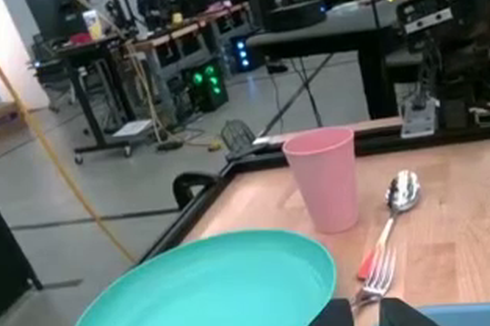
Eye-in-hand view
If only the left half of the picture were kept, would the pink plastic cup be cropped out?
Yes

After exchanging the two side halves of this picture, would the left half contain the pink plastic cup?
Yes

